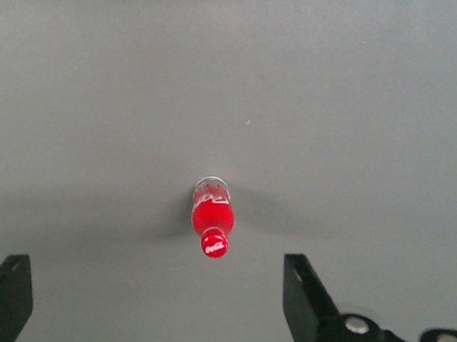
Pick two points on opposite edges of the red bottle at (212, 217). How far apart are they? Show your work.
True size ≈ 5.0 cm
Endpoints: (193, 221), (232, 213)
Size in the image = √((232 − 193)² + (221 − 213)²) = 40 px
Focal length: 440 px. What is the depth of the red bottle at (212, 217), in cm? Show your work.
Distance from the camera = focal length × true size ÷ size in the image = 440 × 5.0 ÷ 40 = 55.0 cm
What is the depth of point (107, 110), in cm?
62.4
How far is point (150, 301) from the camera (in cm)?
66.5
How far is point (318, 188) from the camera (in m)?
0.634
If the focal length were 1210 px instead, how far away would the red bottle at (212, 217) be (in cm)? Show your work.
Distance from the camera = focal length × true size ÷ size in the image = 1210 × 5.0 ÷ 40 = 151.2 cm
